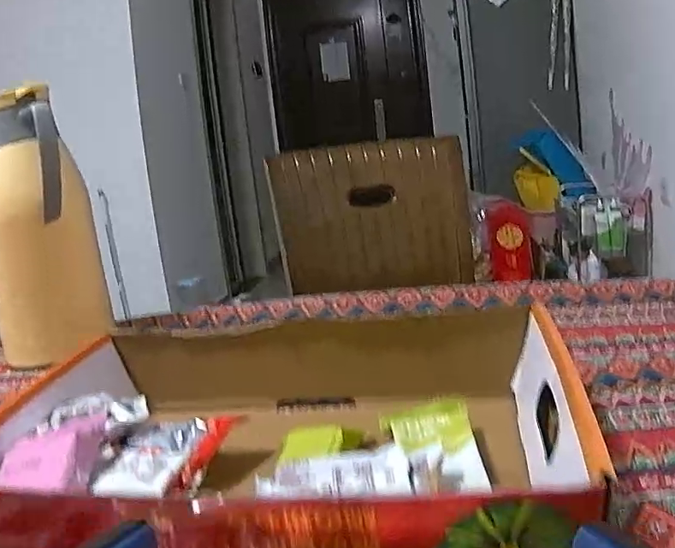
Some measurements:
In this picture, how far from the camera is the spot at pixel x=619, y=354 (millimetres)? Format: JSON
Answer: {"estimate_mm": 488}
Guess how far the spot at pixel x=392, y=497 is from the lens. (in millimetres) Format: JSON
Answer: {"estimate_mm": 216}
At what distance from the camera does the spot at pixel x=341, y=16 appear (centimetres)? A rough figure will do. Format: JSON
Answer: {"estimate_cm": 463}
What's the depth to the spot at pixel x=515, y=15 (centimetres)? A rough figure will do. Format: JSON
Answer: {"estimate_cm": 282}
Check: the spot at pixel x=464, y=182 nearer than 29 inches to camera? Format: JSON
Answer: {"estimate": false}
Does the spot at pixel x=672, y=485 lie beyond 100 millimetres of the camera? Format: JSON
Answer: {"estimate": true}
